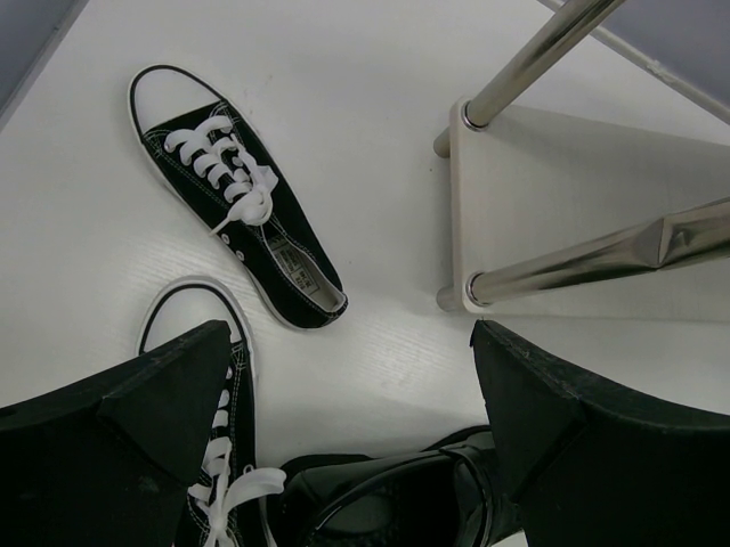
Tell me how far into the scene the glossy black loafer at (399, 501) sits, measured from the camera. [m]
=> 0.359m
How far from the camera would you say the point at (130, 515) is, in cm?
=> 8.7cm
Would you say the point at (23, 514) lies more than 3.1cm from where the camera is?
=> Yes
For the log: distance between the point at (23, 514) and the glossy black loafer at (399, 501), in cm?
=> 33.8cm
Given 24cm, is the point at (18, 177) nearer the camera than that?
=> No
